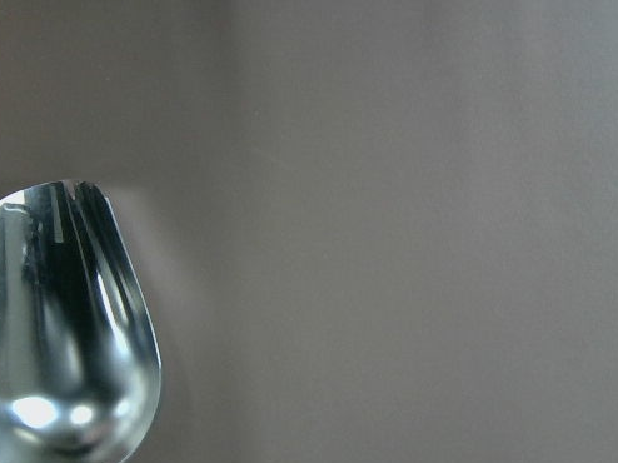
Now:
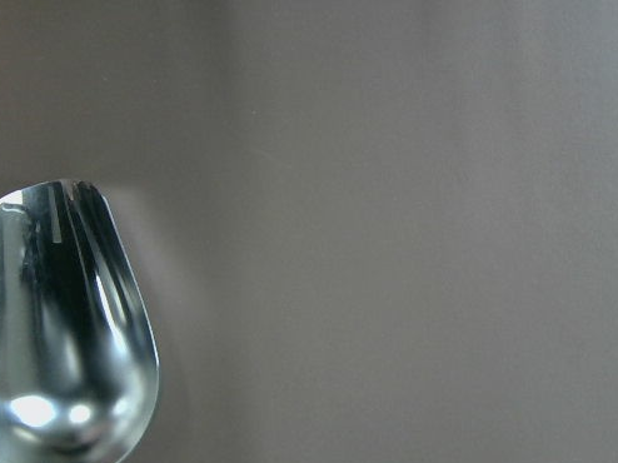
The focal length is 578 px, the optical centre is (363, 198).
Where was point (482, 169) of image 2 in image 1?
[485, 170]
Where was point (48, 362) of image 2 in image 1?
[49, 362]
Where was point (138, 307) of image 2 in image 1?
[140, 307]
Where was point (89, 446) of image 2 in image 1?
[91, 447]
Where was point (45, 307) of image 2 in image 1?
[47, 307]
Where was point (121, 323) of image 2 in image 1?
[123, 323]
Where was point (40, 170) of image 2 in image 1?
[42, 171]
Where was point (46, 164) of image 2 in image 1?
[48, 164]
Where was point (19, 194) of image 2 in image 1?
[21, 194]
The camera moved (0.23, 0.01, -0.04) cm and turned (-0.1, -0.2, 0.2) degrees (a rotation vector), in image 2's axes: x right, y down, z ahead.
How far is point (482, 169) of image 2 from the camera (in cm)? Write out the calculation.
Match in image 1: (485, 170)
Lens distortion: small
Corrected for the turn = (485, 170) rotated by (0.1, 0.2, -0.2) degrees = (487, 169)
Parallax in x = 487 - 482 = 5 px, too small to triangulate
Estimated depth ≈ 31.9 cm
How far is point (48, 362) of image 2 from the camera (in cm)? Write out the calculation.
Match in image 1: (49, 362)
Lens distortion: small
Corrected for the turn = (49, 362) rotated by (0.1, 0.2, -0.2) degrees = (52, 362)
Parallax in x = 52 - 48 = 4 px, too small to triangulate
Estimated depth ≈ 29.0 cm
